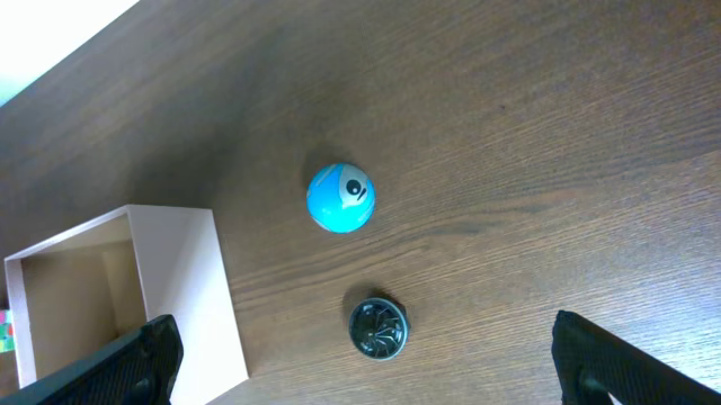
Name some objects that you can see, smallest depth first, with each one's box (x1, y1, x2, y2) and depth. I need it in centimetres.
- blue ball: [306, 163, 375, 233], 29.7 cm
- black round container: [349, 297, 410, 360], 31.1 cm
- white open box: [5, 205, 248, 404], 42.5 cm

